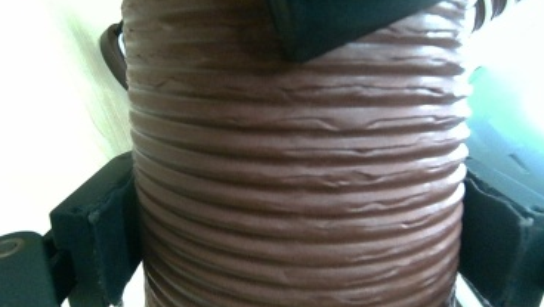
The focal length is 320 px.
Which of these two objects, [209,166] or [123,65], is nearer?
[209,166]

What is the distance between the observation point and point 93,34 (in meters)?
0.267

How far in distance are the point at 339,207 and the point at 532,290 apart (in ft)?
0.164

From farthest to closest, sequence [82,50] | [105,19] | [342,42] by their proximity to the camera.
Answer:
[105,19] > [82,50] > [342,42]

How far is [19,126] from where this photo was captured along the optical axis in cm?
15.6

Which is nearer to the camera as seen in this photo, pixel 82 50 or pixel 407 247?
pixel 407 247

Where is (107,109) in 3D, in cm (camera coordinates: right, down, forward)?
(-11.6, -3.1, 22.2)

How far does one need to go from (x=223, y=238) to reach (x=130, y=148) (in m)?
0.186

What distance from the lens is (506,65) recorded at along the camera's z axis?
5.220 ft

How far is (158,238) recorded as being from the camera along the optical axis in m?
0.063

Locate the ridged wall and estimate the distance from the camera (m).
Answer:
[297,191], 0.052 m

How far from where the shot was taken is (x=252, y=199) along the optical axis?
53 mm

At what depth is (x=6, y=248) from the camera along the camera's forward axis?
0.058m

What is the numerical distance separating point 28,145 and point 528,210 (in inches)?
7.63

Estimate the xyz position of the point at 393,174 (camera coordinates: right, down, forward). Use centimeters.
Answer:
(2.1, 0.4, 5.5)

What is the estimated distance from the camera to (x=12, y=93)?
164 mm

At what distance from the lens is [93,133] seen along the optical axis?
19.7 cm

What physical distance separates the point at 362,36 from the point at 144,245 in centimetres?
6.1
